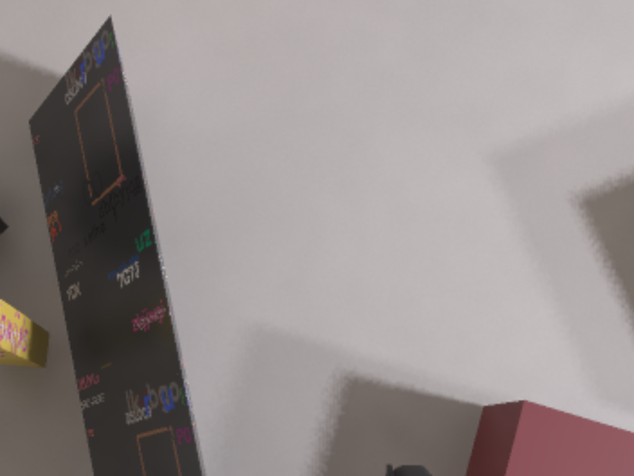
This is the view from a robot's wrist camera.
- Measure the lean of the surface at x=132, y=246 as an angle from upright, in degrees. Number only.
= 28
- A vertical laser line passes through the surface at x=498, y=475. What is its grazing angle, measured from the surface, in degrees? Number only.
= 1
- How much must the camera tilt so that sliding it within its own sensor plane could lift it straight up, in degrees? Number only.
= 76
